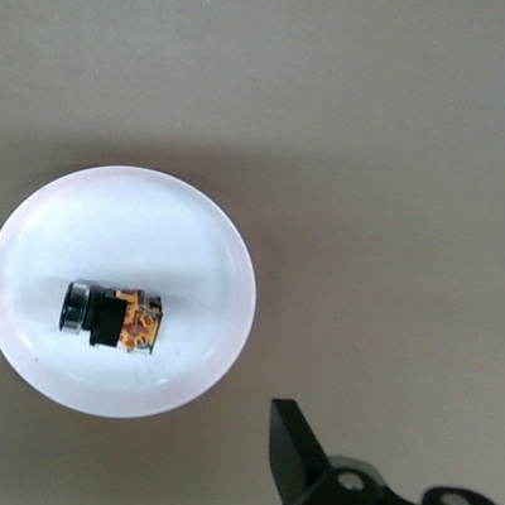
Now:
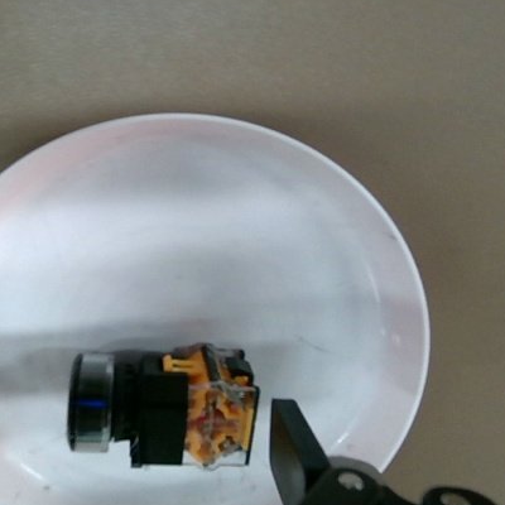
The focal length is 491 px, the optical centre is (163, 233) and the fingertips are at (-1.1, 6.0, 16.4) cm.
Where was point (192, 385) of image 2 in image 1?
[129, 305]
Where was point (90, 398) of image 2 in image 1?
[74, 305]
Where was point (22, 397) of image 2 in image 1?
[33, 302]
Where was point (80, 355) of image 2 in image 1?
[72, 282]
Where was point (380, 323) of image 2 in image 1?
[234, 295]
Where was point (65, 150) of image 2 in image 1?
[85, 175]
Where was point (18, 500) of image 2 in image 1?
[20, 360]
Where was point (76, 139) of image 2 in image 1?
[92, 171]
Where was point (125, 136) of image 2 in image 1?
[118, 173]
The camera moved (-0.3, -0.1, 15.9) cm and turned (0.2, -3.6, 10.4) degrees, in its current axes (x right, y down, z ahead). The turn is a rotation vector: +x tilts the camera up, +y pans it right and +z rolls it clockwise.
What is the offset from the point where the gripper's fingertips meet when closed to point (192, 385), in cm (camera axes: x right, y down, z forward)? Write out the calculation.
Same point in image 1: (129, 305)
Lens distortion: small
Without the rotation = (129, 305) rotated by (-0.2, 3.6, -10.4) degrees = (173, 309)
Parallax in y = 309 - 385 = -76 px
Pixels from centre = 309 - 233 = 76 px
Depth = (focal length · move down - pixels from centre · move ahead) / parallax = (491 · (-0.1) - 76 · 15.9) / (-76) = (-49.1 - 1208.4) / (-76) = -1257.5 / (-76) = 16.5 cm
Right of the camera = (x - centre x) · depth / focal length = (192 - 163) · 16.5 / 491 = 1.0 cm
Down from the camera = (y - centre y) · depth / focal length = (385 - 233) · 16.5 / 491 = 5.1 cm
From the fingertips = (right, down, depth) - fingertips = (1.0, 5.1, 16.5) - (-1.1, 6.0, 16.4) = (2.1, -0.9, 0.1) cm
Is that point where the fingertips would close? maybe
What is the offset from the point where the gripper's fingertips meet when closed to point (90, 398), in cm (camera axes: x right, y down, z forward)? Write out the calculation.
Same point in image 1: (74, 305)
Lens distortion: small
Without the rotation = (74, 305) rotated by (-0.2, 3.6, -10.4) degrees = (120, 318)
Parallax in y = 318 - 398 = -80 px
Pixels from centre = 318 - 233 = 85 px
Depth = (focal length · move down - pixels from centre · move ahead) / parallax = (491 · (-0.1) - 85 · 15.9) / (-80) = (-49.1 - 1351.5) / (-80) = -1400.6 / (-80) = 17.5 cm
Right of the camera = (x - centre x) · depth / focal length = (90 - 163) · 17.5 / 491 = -2.6 cm
Down from the camera = (y - centre y) · depth / focal length = (398 - 233) · 17.5 / 491 = 5.9 cm
From the fingertips = (right, down, depth) - fingertips = (-2.6, 5.9, 17.5) - (-1.1, 6.0, 16.4) = (-1.5, -0.1, 1.1) cm
Is that point where the fingertips would close? maybe
